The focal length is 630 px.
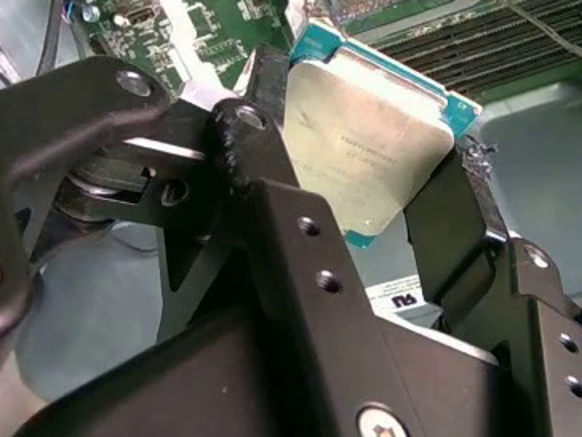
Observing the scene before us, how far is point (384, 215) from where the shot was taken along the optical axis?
0.522ft

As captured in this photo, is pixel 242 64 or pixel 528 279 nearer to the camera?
pixel 528 279

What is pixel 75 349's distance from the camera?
11.64 inches

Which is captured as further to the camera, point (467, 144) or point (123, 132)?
point (467, 144)

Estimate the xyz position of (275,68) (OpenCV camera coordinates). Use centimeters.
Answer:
(-0.3, -3.2, 13.2)

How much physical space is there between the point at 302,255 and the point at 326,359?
17 millimetres

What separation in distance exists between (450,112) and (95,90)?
0.264ft

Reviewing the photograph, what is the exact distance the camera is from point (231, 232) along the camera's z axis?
0.311 feet

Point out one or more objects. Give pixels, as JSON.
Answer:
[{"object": "thin wire lever", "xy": [544, 26]}]

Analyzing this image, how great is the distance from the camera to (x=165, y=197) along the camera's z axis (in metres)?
0.111

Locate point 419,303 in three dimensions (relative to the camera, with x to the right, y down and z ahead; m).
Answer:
(0.048, 0.031, 0.237)

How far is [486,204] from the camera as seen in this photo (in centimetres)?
12.8

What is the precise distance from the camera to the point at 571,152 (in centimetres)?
27.0

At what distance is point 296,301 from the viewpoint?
0.248 feet

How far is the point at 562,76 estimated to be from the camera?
11.70 inches

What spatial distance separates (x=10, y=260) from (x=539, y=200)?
231 millimetres

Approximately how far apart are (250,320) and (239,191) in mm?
24

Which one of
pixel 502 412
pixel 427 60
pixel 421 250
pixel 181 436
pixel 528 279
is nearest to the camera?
pixel 181 436
